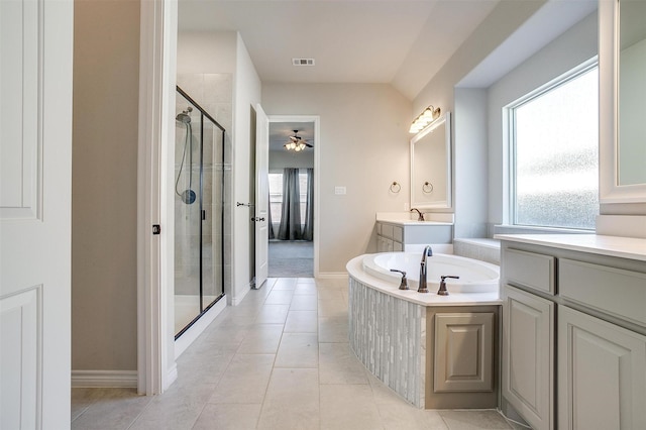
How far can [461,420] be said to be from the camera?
51.7 inches

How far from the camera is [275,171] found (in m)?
8.66

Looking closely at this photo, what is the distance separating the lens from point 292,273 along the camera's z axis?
4.42m

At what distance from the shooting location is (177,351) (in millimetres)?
1867

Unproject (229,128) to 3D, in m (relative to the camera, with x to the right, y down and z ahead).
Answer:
(-0.97, -0.89, 2.96)

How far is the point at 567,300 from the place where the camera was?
3.30 ft

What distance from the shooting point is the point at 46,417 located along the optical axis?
660 mm

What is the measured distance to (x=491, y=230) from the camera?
283 cm

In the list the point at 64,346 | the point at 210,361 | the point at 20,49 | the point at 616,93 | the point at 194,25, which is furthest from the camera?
the point at 194,25

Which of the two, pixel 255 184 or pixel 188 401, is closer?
pixel 188 401

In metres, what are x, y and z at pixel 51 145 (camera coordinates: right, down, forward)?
(-0.63, -0.16, 0.67)

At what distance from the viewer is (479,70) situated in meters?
2.53

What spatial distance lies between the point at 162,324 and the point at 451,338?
146cm

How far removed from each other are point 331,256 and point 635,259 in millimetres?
3388

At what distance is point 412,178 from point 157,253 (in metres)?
3.34

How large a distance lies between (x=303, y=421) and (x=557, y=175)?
2.35m

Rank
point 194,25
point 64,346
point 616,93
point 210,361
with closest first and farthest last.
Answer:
point 64,346 → point 616,93 → point 210,361 → point 194,25

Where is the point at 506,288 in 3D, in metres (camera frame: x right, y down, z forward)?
(0.85, 0.34, 1.34)

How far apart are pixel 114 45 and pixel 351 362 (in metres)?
2.25

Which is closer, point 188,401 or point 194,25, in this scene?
point 188,401

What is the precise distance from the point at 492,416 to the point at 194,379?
154 cm

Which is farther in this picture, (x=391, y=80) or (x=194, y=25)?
(x=391, y=80)

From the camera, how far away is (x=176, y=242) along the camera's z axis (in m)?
2.25
